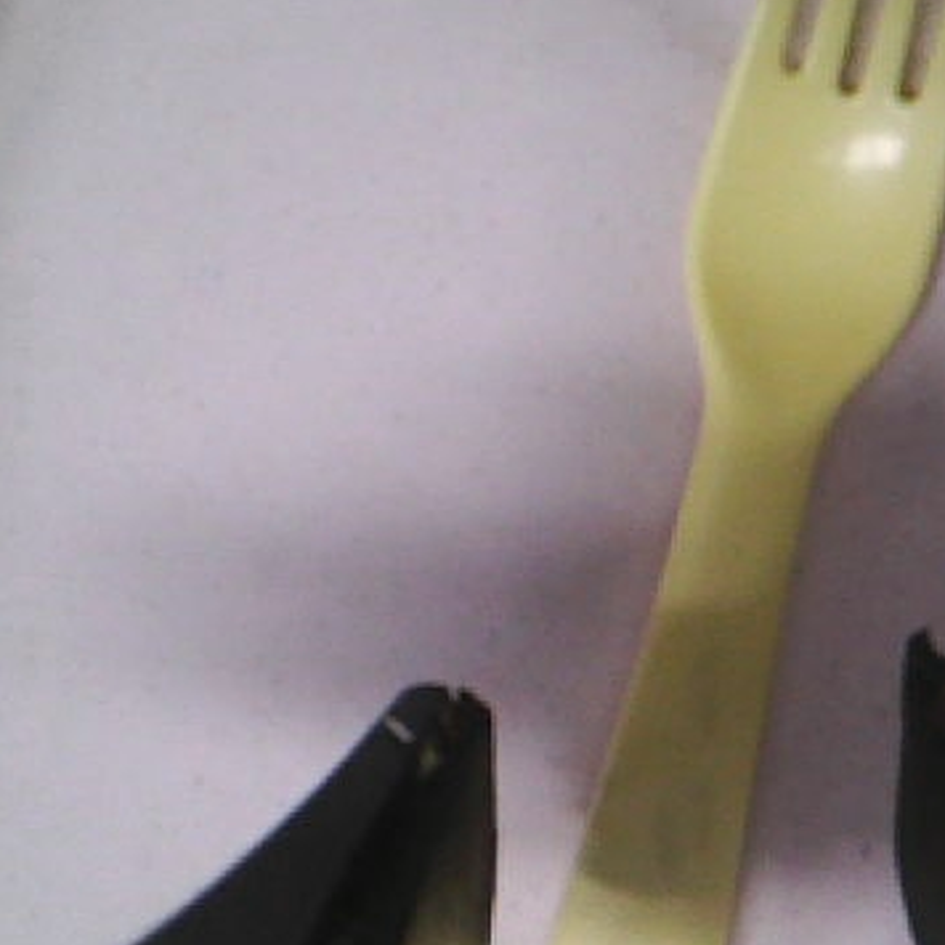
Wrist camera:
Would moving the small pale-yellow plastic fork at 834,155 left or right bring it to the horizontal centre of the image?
left
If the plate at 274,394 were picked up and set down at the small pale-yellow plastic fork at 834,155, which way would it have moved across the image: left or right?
right
